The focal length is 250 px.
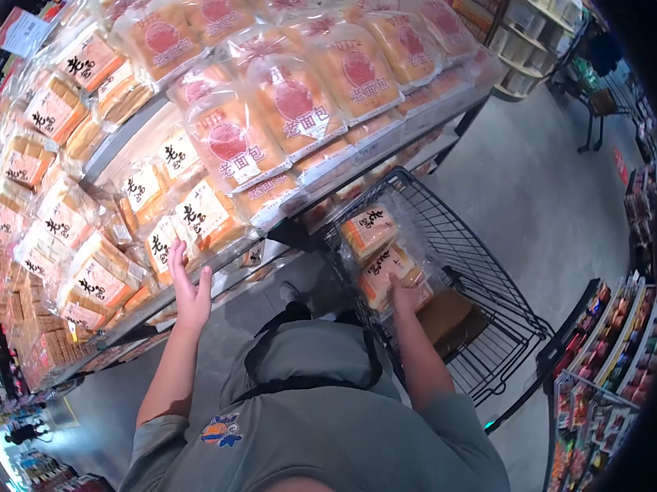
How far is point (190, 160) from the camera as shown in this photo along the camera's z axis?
0.585 m

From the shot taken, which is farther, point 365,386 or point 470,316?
point 470,316

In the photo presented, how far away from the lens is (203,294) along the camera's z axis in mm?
390

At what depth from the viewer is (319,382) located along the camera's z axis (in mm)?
339

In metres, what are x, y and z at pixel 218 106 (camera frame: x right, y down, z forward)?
(-0.193, -0.261, 0.383)

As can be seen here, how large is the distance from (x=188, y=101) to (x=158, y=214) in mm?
354

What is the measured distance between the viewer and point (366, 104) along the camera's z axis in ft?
1.429

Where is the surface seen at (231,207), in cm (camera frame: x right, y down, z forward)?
(-22.8, -9.3, 56.1)

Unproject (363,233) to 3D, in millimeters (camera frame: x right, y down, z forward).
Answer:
(116, -42, 829)

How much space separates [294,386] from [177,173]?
606 millimetres

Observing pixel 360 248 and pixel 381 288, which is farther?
pixel 360 248

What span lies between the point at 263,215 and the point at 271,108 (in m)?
0.230

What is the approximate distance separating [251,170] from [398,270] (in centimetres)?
46.3

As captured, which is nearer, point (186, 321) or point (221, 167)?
point (186, 321)

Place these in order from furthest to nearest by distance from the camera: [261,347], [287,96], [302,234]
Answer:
[302,234], [261,347], [287,96]

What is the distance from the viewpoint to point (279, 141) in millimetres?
433

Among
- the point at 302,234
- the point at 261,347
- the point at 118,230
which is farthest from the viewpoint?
the point at 302,234

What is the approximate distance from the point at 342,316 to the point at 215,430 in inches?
48.87

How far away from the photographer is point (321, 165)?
1.731 feet

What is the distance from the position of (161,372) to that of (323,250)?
528 mm

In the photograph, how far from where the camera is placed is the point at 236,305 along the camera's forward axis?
60.25 inches

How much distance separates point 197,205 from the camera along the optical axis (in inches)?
21.60

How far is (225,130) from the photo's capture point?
15.46 inches
